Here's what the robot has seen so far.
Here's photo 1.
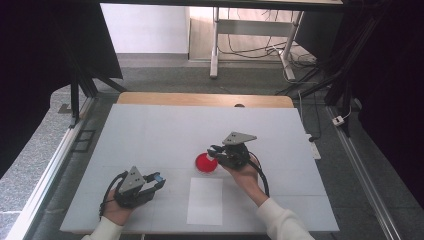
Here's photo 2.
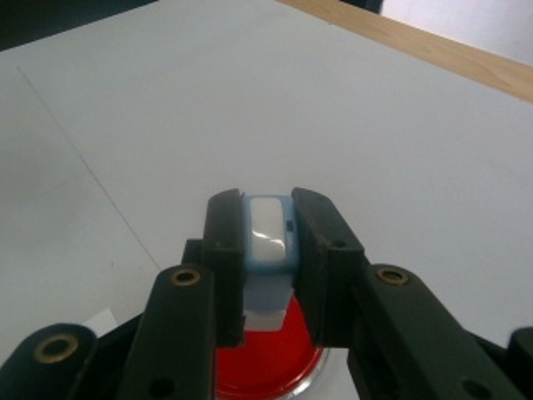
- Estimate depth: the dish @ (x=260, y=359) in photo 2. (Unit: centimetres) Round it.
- ~15 centimetres
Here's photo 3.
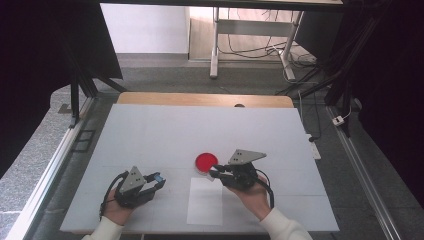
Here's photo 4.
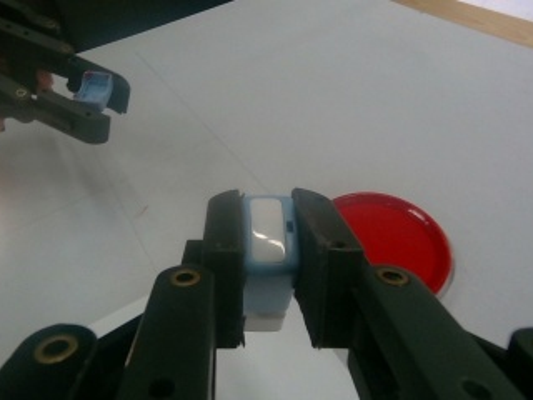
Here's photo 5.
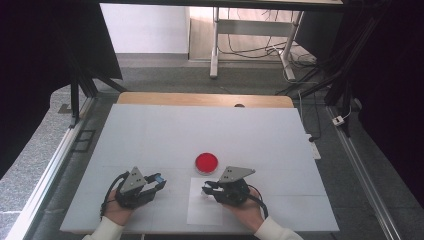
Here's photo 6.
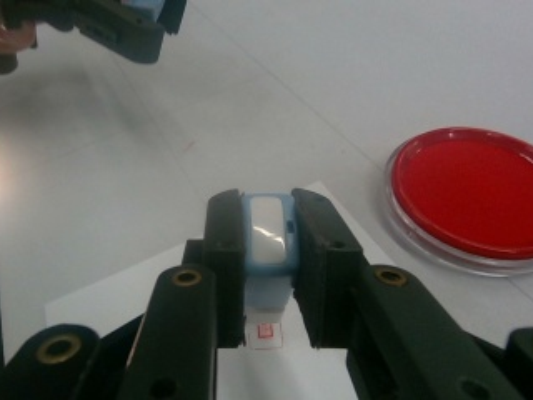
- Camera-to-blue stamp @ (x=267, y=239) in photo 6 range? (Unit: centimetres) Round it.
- ~9 centimetres
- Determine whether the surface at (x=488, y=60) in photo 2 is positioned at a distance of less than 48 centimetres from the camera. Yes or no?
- Yes
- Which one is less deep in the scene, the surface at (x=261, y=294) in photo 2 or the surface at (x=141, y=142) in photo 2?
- The surface at (x=261, y=294) in photo 2
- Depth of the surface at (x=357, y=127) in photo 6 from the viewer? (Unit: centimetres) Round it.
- ~22 centimetres
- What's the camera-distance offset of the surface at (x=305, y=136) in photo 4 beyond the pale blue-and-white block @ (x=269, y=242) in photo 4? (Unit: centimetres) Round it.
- ~20 centimetres
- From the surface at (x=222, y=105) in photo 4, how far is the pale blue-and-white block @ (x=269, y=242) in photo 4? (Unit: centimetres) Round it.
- ~26 centimetres
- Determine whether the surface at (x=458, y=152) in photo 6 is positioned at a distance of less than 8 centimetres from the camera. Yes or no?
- No
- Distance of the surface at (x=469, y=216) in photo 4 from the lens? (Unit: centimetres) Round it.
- ~23 centimetres
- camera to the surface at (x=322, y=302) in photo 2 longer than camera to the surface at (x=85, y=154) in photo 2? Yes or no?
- No
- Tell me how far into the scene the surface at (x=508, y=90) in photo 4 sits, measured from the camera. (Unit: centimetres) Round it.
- ~32 centimetres
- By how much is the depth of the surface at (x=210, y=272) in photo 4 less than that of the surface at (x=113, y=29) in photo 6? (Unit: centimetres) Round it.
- 9 centimetres
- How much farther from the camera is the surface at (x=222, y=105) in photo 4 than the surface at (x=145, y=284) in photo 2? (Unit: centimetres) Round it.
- 14 centimetres
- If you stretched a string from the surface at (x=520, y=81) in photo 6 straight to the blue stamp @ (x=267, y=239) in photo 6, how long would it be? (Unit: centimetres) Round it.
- ~24 centimetres
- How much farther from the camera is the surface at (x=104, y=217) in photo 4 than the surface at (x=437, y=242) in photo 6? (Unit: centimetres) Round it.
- 9 centimetres
